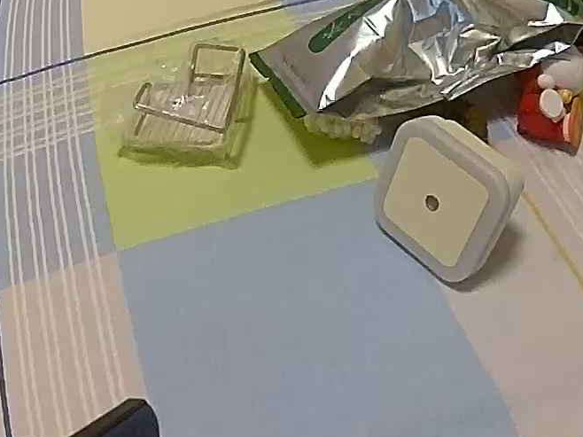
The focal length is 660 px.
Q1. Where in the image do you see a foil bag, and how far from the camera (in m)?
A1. (429,51), 0.366 m

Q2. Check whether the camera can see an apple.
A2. no

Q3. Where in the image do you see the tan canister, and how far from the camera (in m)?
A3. This photo doesn't show any tan canister.

